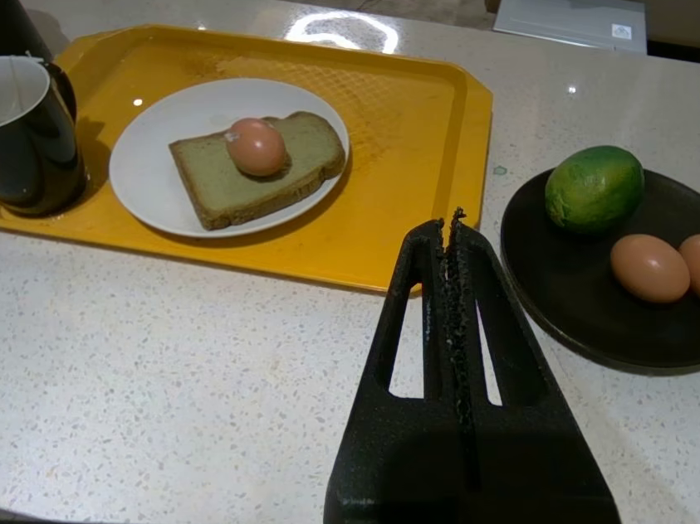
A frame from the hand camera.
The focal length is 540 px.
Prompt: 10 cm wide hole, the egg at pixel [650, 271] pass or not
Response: Yes

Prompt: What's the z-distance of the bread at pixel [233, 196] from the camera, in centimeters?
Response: 42.0 cm

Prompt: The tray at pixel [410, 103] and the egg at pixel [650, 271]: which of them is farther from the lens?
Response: The tray

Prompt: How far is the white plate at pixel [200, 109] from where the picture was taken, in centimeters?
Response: 50.2 cm

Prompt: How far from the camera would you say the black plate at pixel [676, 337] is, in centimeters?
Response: 37.7 cm

